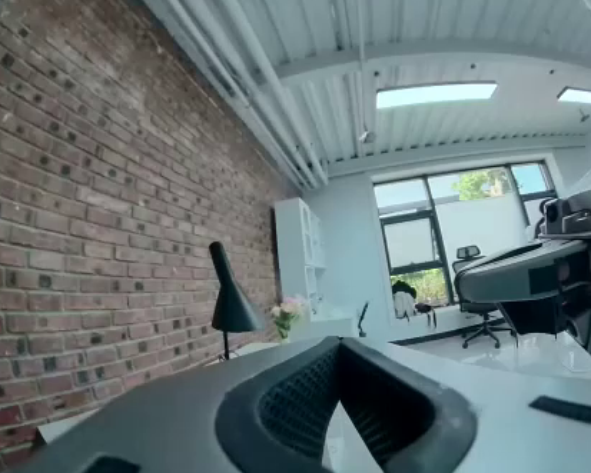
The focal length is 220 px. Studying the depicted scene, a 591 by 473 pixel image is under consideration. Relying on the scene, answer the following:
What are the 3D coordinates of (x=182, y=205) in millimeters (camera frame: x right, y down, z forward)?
(-589, -159, 1091)

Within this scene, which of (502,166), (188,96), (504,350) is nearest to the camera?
(188,96)

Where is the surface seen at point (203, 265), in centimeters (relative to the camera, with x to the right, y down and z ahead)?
(-50.7, 15.7, 118.3)

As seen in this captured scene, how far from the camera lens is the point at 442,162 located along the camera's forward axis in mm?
2896

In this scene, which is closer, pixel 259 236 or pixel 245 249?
pixel 245 249

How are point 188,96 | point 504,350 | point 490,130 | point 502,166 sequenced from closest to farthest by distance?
point 188,96
point 504,350
point 490,130
point 502,166

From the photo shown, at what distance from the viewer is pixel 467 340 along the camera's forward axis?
6.275 ft

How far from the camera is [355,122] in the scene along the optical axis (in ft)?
8.049

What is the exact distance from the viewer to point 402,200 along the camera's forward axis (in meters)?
3.259

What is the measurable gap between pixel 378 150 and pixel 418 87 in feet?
5.584

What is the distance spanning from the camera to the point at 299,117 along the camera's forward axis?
2315 millimetres

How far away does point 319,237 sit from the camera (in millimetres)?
2803

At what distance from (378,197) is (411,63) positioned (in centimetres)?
225.3

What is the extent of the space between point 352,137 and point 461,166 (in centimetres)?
204.3

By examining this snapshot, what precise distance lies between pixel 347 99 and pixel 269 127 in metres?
0.901

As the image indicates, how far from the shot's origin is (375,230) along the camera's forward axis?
3.016 metres

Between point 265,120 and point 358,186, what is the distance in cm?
183.7

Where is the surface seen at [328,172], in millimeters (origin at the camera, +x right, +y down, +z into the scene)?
(508, -1034, 3347)

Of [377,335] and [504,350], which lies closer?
[504,350]

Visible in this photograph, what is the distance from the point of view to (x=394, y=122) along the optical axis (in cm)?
242.6

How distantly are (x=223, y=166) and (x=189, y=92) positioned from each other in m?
0.540

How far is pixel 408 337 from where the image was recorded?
2556 mm
